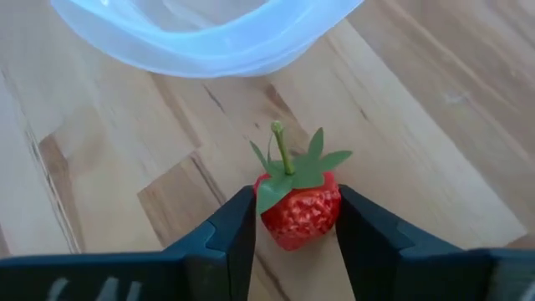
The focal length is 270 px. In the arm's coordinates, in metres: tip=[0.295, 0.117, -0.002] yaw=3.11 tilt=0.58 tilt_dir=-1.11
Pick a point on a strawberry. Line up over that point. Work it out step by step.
Strawberry: pixel (298, 203)
Spot straight below the gripper: (299, 197)
Gap right in the picture ≈ 0.002 m
Gap up in the picture ≈ -0.001 m
Picture right, in the arm's axes = (cos(yaw), sin(yaw)) = (cos(3.11), sin(3.11)) = (-1.000, 0.032)
Picture up, in the arm's axes = (-sin(yaw), cos(yaw)) = (-0.032, -1.000)
Move = gap right × picture right + gap up × picture up = 0.002 × (-1.000, 0.032) + (-0.001) × (-0.032, -1.000) = (-0.002, 0.001) m
New position = tip + move = (0.295, 0.117) + (-0.002, 0.001) = (0.293, 0.118) m
Distance to move = √((-0.002)² + 0.001²) = 0.002 m
Lined up already (within 0.02 m)? 0.002 < 0.02, so yes
